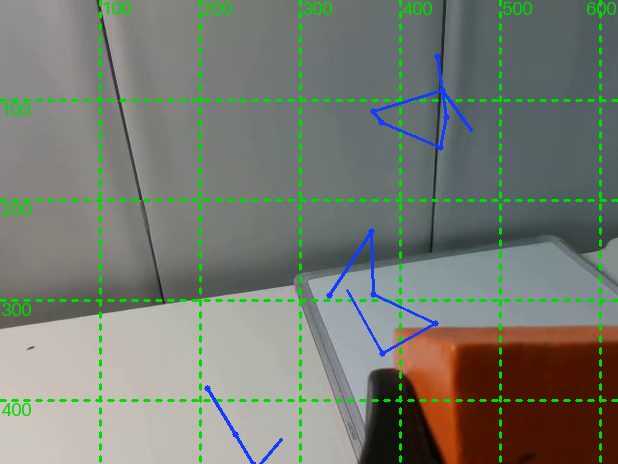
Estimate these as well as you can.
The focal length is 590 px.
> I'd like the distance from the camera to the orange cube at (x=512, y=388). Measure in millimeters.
About 93 millimetres
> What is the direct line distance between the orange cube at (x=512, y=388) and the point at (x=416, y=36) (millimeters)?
About 703 millimetres
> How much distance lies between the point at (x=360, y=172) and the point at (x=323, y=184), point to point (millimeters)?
About 53 millimetres
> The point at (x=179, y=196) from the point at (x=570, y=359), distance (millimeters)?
About 732 millimetres
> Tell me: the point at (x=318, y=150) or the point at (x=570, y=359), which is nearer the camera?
The point at (x=570, y=359)
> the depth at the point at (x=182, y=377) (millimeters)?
About 669 millimetres
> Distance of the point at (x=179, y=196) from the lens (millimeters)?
About 787 millimetres
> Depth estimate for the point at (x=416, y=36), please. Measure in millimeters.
About 733 millimetres
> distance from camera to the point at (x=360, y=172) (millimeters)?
About 811 millimetres
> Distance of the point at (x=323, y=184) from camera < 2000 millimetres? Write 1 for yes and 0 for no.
1
